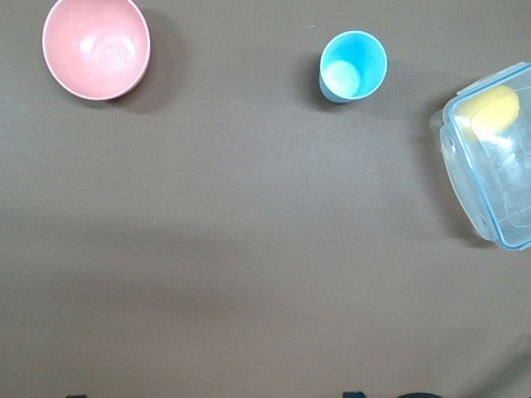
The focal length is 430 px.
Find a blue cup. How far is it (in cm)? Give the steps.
Position in the image: (352, 61)
Opposite edges: (353, 31), (353, 100)
Apparent span = 100 - 31 = 69 px
Physical span ≈ 9.0 cm
Depth = focal length * physical span / apparent span = 430 * 9.0 / 69 = 56.1 cm
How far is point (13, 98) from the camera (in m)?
0.59
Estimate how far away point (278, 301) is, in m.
0.61
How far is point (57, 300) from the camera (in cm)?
62.5
